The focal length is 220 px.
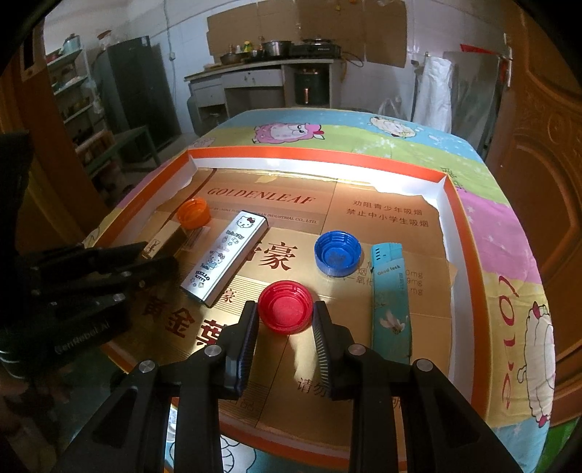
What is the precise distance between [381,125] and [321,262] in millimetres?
345

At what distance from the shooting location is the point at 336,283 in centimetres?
14.1

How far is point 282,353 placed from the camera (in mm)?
117

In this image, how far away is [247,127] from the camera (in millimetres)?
374

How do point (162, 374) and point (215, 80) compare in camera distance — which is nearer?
point (162, 374)

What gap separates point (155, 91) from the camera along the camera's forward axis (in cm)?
177.4

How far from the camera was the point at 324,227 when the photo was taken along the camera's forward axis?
0.567 feet

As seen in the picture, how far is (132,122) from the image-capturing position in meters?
1.711

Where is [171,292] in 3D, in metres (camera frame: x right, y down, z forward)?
(-0.085, 0.032, 0.149)

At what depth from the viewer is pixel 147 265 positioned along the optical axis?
0.130m

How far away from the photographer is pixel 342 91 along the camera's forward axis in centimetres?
145.9

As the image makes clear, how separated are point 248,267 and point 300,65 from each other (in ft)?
5.369

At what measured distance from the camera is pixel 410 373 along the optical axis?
0.064 meters

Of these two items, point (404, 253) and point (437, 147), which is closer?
point (404, 253)

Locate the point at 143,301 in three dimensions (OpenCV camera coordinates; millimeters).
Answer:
(-111, 41, 146)

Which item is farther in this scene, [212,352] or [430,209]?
[430,209]

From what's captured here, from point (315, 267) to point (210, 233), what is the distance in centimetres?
9.3

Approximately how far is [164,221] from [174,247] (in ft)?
0.172

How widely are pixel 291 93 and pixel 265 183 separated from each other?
1518 millimetres

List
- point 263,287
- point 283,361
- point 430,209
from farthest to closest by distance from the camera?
point 430,209 > point 263,287 > point 283,361

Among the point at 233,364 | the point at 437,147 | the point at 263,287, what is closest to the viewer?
the point at 233,364

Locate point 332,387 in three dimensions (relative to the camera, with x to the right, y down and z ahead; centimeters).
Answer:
(1.5, 4.6, 6.4)
